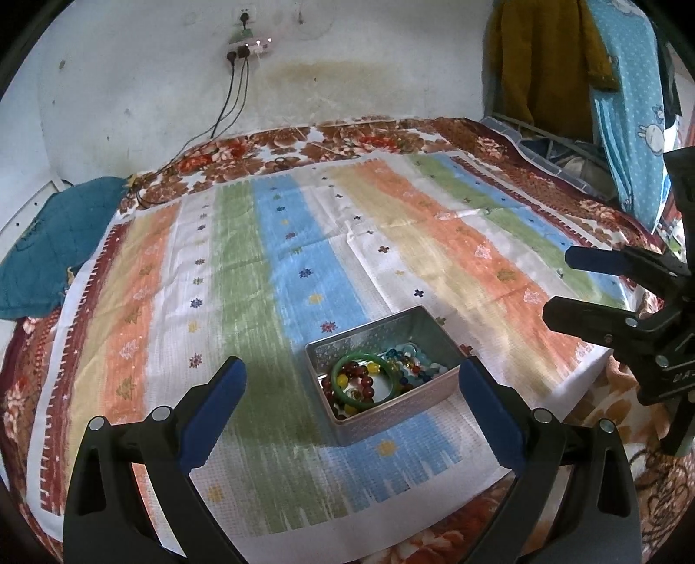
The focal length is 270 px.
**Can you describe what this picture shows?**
A gripper reaches toward an open box of beaded jewellery and a green bangle on a striped cloth, which lies over a floral cover, with clothes hanging in the background.

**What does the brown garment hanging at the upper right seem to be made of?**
Some kind of fabric

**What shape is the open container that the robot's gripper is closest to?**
It is rectangular with an open top.

**camera to the striped cloth near [269, 269] distance pls
I need it in centimetres.**
43.9

**If you measured from the camera, would the small metal tin near [393, 417] or the point at [150, 211] be closer?**
small metal tin near [393, 417]

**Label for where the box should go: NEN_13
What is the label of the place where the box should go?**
NEN_13

